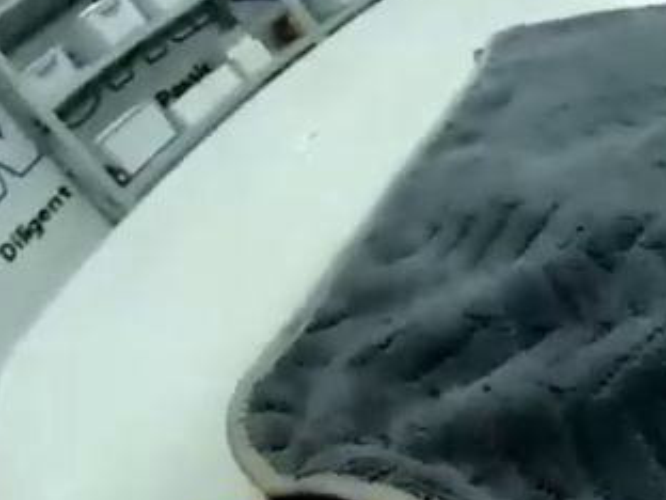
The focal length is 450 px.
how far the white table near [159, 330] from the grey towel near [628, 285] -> Close to 299 mm.
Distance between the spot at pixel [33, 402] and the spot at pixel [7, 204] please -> Somewhere around 2167 mm.
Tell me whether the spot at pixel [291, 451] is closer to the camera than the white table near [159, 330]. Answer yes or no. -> yes
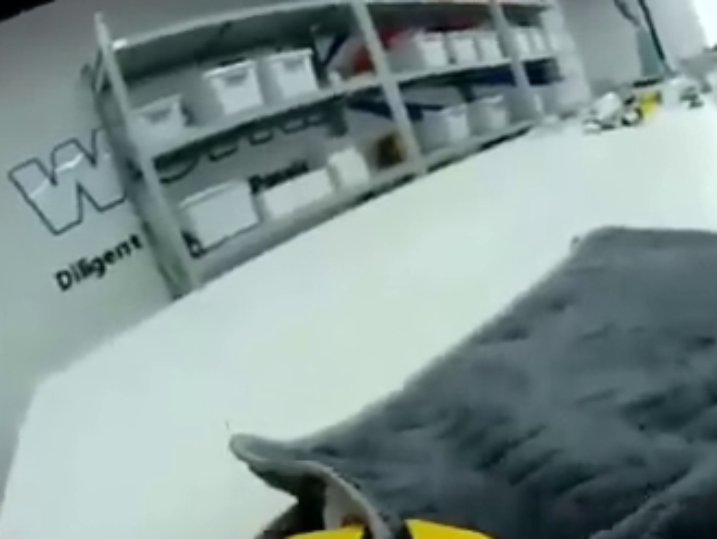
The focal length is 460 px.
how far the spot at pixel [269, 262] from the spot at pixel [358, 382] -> Close to 641 mm.
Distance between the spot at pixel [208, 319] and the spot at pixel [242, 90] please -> Somewhere around 1739 mm.
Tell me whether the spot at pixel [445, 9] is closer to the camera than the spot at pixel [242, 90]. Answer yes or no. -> no
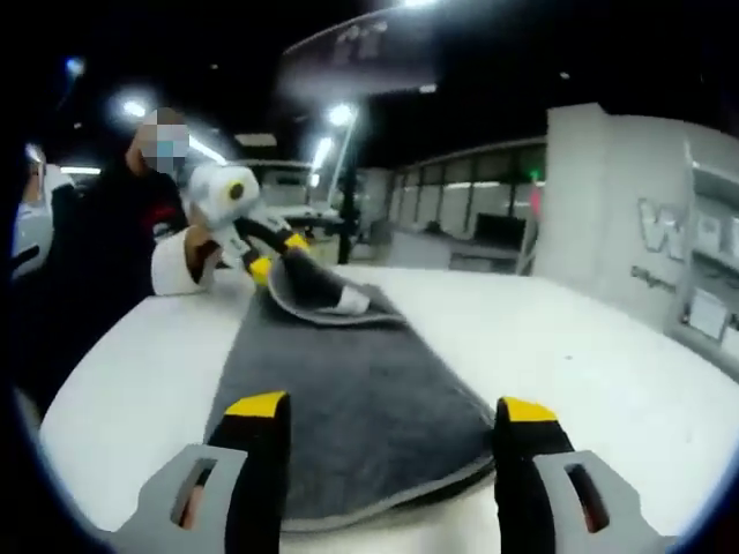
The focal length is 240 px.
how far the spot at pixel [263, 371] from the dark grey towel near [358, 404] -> Close to 73 mm.
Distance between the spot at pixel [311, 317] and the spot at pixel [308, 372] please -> Somewhere around 85 mm.
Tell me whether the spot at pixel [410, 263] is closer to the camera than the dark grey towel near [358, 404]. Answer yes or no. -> no
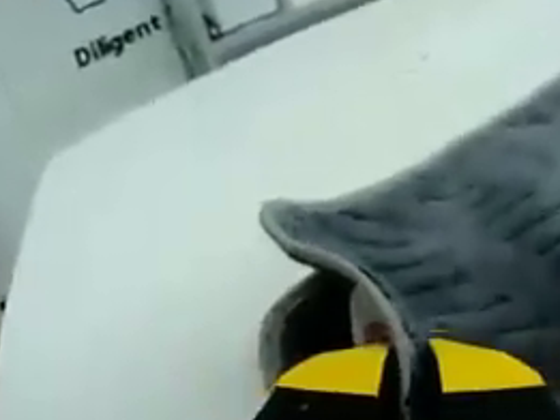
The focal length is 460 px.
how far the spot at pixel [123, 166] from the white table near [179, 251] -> Close to 304 mm.
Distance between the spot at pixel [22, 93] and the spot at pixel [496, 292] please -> Somewhere around 2579 mm.
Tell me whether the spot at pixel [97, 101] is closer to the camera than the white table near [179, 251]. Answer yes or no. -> no
